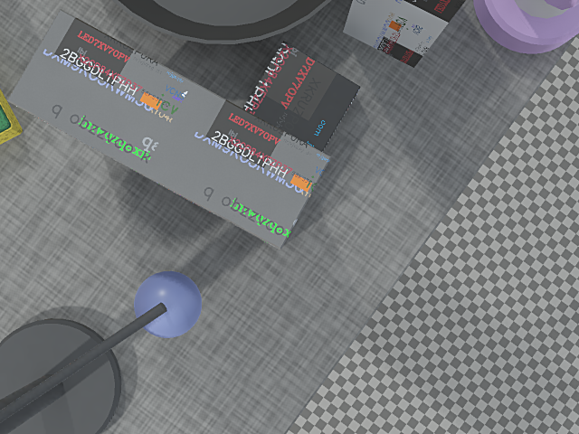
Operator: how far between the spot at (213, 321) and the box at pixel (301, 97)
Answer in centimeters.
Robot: 19.5cm.
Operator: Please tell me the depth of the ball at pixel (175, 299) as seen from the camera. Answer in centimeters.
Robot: 45.2cm.
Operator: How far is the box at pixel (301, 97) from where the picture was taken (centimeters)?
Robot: 57.5cm.
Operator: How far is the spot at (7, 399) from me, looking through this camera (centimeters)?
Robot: 48.5cm.
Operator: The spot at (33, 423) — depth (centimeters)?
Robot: 57.8cm.
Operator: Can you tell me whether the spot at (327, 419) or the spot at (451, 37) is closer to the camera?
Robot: The spot at (451, 37).
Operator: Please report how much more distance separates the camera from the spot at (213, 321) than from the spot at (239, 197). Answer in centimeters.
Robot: 21.0cm.
